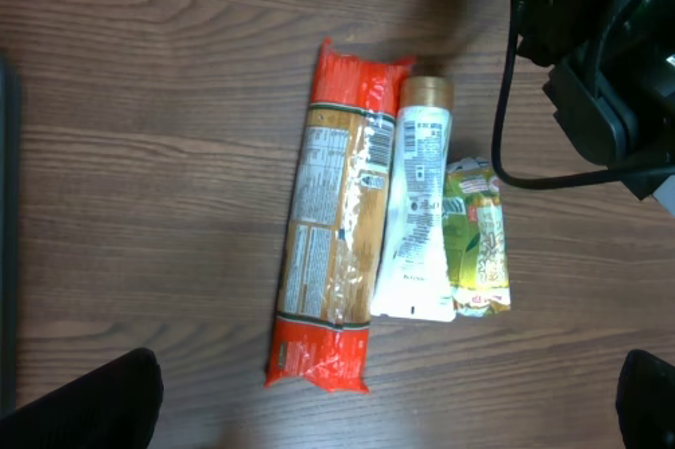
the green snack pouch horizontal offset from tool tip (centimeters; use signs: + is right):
+8.0
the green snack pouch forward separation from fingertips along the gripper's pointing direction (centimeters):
25.9
